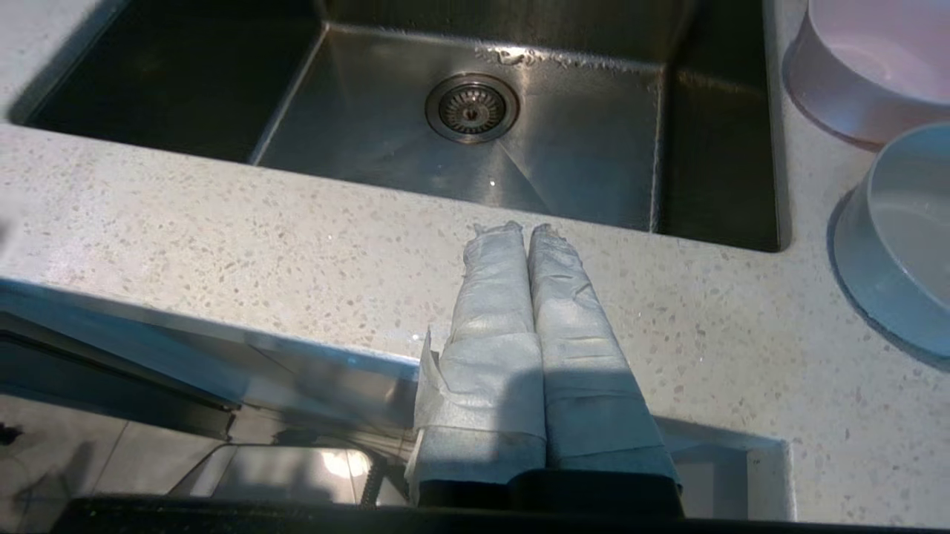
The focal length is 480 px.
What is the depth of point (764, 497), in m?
0.21
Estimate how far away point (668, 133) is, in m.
0.50
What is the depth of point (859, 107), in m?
0.26
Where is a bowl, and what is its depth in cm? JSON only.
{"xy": [908, 242], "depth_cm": 24.4}
